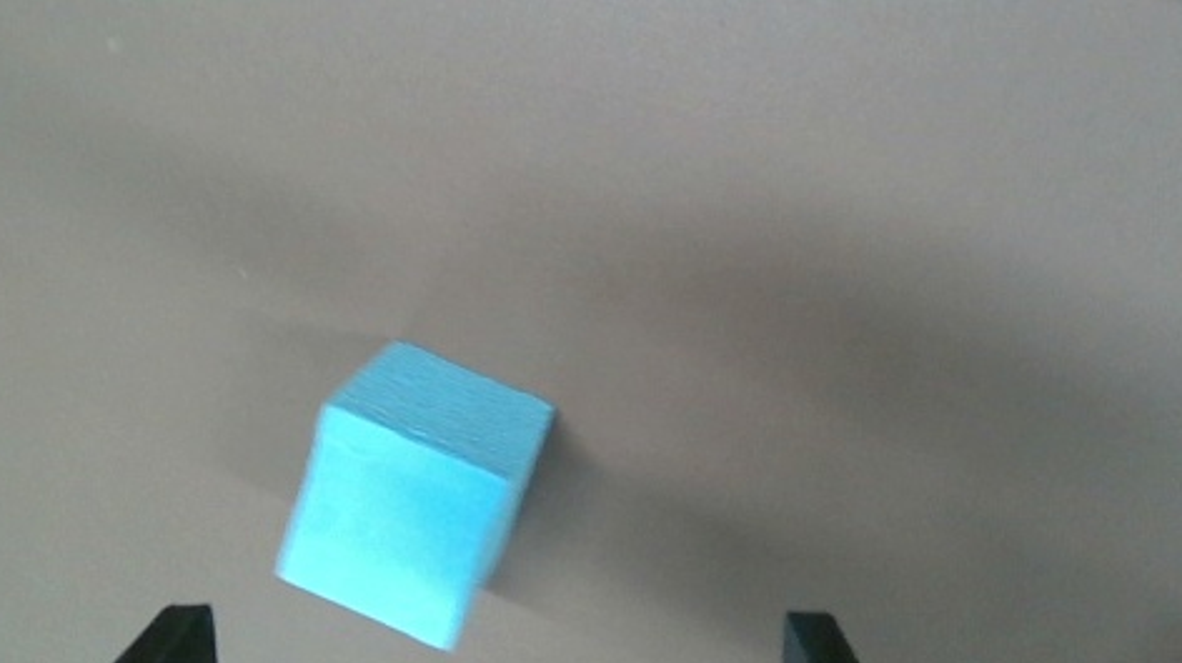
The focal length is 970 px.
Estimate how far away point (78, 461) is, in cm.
37.6
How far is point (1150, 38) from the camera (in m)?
0.269
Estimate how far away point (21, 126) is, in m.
0.343
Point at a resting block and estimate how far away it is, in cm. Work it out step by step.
Location: (424, 454)
Edges: (357, 611), (459, 369)
Apparent span = √((459 − 357)² + (611 − 369)²) = 263 px
Actual span ≈ 8.3 cm
Depth = focal length × actual span / apparent span = 970 × 8.3 / 263 = 30.6 cm
